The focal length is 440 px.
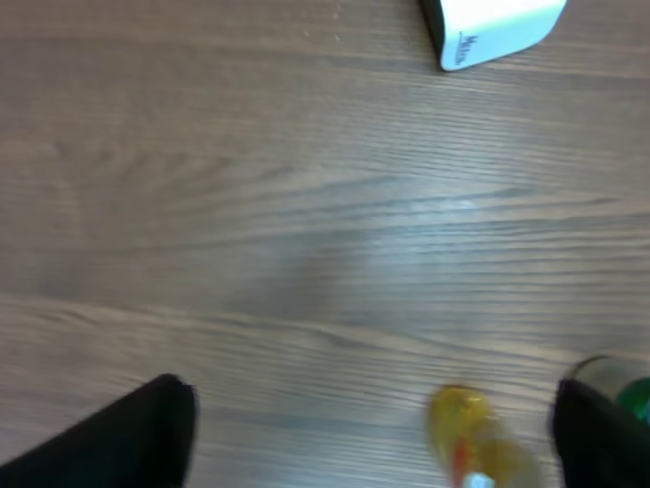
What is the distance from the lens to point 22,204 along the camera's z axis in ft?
1.20

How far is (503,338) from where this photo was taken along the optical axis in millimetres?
329

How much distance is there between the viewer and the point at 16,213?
36.7cm

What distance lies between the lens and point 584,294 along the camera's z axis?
324mm

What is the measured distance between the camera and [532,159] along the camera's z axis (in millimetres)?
332

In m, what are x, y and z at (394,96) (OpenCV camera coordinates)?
(0.055, -0.116, 0.344)

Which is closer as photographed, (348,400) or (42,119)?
(348,400)

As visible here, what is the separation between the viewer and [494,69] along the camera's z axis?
337 millimetres

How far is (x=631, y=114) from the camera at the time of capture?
0.33 meters

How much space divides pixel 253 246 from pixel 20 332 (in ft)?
0.64

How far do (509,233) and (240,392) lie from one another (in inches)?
9.53

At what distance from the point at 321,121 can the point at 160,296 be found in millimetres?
185

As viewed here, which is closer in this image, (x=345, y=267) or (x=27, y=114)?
(x=345, y=267)

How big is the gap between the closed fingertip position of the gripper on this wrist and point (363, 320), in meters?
0.25

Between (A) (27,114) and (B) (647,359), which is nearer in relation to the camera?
(B) (647,359)

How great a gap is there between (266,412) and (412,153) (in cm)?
23.0

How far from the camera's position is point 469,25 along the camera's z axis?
0.29 m

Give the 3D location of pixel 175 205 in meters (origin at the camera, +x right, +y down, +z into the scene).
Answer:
(-0.116, -0.030, 0.356)

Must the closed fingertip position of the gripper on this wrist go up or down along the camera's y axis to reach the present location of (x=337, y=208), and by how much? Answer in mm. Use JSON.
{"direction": "up", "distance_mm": 62}

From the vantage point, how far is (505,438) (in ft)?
0.75

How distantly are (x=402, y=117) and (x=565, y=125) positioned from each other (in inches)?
5.07

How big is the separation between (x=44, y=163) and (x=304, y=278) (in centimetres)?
22.5

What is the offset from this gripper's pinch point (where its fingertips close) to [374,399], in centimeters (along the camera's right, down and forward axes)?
(3.1, 8.5, 24.1)

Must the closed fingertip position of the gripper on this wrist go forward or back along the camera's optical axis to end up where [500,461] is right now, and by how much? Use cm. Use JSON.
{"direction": "forward", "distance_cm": 11.8}

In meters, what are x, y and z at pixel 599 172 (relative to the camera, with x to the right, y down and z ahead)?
(0.216, -0.056, 0.327)
